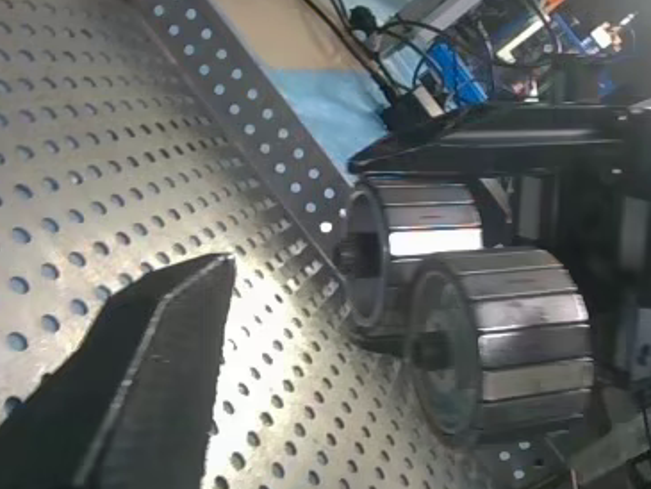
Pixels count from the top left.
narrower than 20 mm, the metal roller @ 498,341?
Nope.
